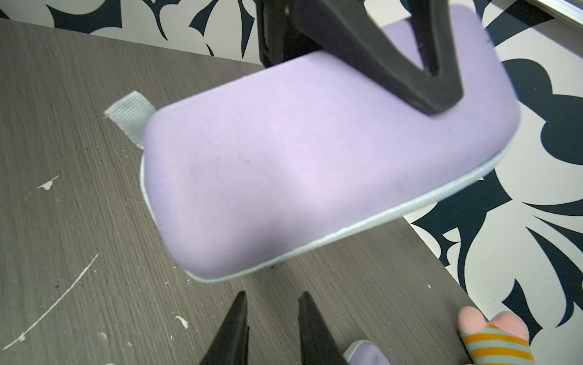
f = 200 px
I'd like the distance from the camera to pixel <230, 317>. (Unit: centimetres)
8.2cm.

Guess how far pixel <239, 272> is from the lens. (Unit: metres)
0.083m.

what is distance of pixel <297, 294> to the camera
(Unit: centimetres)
27.6cm.

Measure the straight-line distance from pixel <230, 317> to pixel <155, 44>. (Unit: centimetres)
61.1cm.

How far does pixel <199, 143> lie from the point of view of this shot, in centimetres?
8.9cm.

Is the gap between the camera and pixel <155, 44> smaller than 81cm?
Yes.

